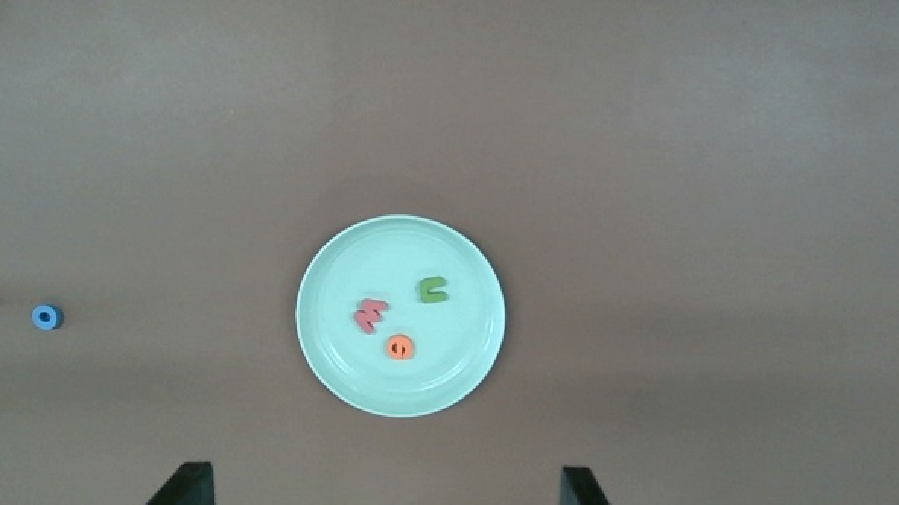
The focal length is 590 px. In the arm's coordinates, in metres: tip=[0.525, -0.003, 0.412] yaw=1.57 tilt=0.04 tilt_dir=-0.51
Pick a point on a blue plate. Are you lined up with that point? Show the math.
Blue plate: pixel (399, 285)
Where the gripper would land: (423, 264)
Offset right in the picture ~ -0.024 m
Offset up in the picture ~ -0.021 m
Picture right, in the arm's axes = (cos(yaw), sin(yaw)) = (cos(1.57), sin(1.57)) = (0.001, 1.000)
Picture up, in the arm's axes = (-sin(yaw), cos(yaw)) = (-1.000, 0.001)
Move = offset right * picture right + offset up * picture up = -0.024 * (0.001, 1.000) + (-0.021) * (-1.000, 0.001) = (0.021, -0.024) m
Target = tip + move = (0.525, -0.003) + (0.021, -0.024) = (0.546, -0.027) m
Distance to move = sqrt(0.021**2 + (-0.024)**2) = 0.032 m
Lined up (within 0.02 m)? 0.032 >= 0.02, so no
